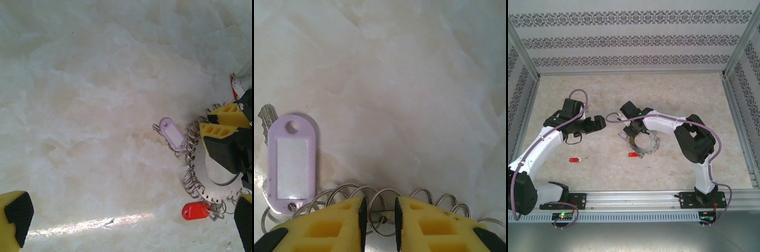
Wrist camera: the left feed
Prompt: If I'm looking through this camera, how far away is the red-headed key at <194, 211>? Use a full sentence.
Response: From the lens, the red-headed key at <194, 211> is about 284 millimeters away.

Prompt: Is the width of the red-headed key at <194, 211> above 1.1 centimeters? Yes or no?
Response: yes

